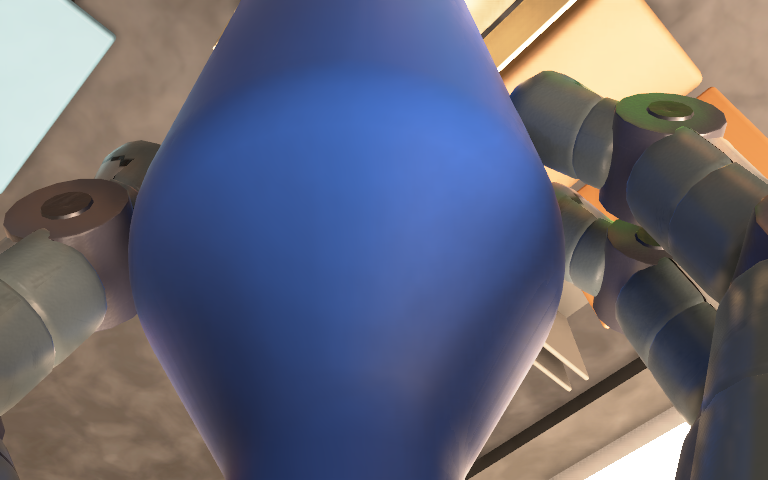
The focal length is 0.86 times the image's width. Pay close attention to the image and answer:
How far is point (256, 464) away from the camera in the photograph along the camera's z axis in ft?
0.22

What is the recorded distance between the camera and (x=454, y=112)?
0.09 metres

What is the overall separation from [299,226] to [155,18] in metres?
0.38

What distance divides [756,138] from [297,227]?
14.09 inches

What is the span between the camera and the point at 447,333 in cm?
7.5

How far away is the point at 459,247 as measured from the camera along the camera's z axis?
0.08 m

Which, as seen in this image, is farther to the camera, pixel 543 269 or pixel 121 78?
pixel 121 78

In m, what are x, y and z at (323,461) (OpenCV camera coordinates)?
(-0.006, 0.021, 0.063)

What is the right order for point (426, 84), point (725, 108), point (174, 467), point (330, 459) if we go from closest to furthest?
point (330, 459), point (426, 84), point (725, 108), point (174, 467)

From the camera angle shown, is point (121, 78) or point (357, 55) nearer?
point (357, 55)

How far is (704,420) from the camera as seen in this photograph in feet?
0.20

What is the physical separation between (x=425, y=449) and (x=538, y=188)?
4.2cm

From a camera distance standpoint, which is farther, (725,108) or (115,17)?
(115,17)

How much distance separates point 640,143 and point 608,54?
31.1 cm

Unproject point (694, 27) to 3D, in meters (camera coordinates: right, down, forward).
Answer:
(0.198, -0.136, 0.423)

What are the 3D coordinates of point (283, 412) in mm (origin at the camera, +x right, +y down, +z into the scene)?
(-10, 18, 69)

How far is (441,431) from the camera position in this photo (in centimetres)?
7.1

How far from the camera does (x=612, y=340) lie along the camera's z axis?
57.5 cm

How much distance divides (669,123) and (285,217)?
5.9 centimetres

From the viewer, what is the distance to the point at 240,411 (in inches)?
2.85

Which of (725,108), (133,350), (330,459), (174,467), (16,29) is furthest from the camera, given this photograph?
(174,467)

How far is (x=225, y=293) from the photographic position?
0.254ft

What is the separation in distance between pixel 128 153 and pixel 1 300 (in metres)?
0.04
